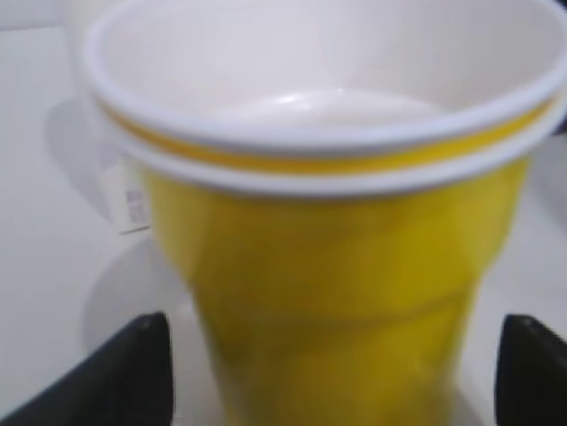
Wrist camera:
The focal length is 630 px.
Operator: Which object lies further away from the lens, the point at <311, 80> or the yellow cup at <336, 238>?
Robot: The point at <311, 80>.
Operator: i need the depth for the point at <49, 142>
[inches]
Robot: It's about 9.5 inches away.
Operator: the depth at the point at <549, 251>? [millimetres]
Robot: The camera is 176 millimetres from the point at <549, 251>.
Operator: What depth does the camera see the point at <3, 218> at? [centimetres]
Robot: Close to 20.3 centimetres.
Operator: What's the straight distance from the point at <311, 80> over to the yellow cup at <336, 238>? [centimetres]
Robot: About 6.2 centimetres, straight-line.
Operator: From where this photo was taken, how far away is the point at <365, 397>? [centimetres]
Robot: Roughly 10.1 centimetres.
